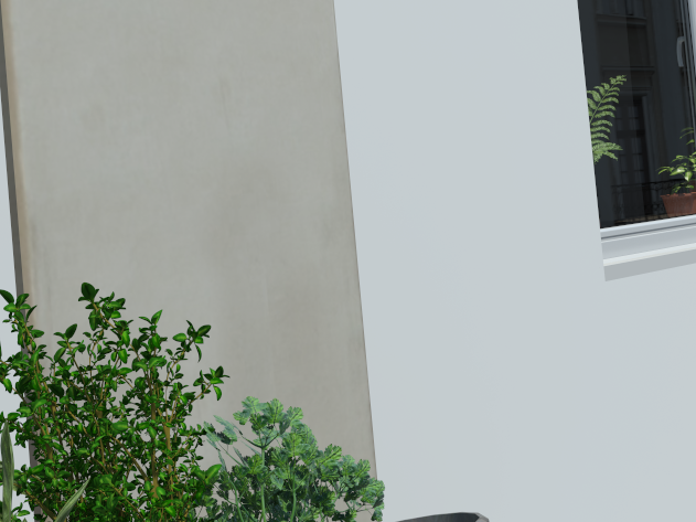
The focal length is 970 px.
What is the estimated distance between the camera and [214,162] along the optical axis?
1655 millimetres

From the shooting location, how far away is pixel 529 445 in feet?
7.49

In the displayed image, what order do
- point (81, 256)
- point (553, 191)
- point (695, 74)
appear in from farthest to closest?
point (695, 74) → point (553, 191) → point (81, 256)

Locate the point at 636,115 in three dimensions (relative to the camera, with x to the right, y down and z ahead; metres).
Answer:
(0.83, -0.42, 2.79)

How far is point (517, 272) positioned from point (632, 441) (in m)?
0.60

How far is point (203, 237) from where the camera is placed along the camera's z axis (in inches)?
64.6

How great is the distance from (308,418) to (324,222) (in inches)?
14.0

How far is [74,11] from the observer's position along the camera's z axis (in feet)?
4.90

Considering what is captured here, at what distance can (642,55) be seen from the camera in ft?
9.24

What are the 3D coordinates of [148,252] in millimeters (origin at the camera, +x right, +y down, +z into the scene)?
(-324, -15, 1578)

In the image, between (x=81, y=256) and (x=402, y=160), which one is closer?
(x=81, y=256)

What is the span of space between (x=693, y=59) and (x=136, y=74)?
2.03 m

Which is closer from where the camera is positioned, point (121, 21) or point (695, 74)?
point (121, 21)

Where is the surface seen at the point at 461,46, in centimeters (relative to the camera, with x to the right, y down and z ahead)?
(26, -48, 216)

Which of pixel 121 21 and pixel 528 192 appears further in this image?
pixel 528 192

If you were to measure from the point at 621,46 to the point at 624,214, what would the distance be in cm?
48

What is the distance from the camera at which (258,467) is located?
655 mm

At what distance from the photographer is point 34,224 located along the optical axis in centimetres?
146

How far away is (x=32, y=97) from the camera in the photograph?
1455mm

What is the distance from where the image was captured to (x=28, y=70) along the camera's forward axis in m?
1.45

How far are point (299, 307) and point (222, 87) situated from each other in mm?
417

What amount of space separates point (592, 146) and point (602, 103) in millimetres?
134

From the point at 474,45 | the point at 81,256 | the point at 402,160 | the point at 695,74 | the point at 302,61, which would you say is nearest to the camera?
the point at 81,256
